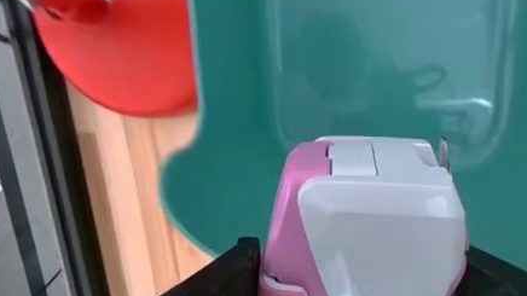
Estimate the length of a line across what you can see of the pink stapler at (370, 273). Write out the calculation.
Real size ≈ 4.4 cm
Endpoints: (261, 266), (459, 280)
Size in pixels = √((459 - 261)² + (280 - 266)²) = 198 px
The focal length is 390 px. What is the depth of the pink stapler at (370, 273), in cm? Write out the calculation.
Depth = focal length × real size / size in pixels = 390 × 4.4 / 198 = 8.7 cm
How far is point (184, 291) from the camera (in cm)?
7.3
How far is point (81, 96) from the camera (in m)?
0.28
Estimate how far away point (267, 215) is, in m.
0.20
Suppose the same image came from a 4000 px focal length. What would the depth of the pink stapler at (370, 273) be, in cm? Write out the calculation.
Depth = focal length × real size / size in pixels = 4000 × 4.4 / 198 = 88.9 cm
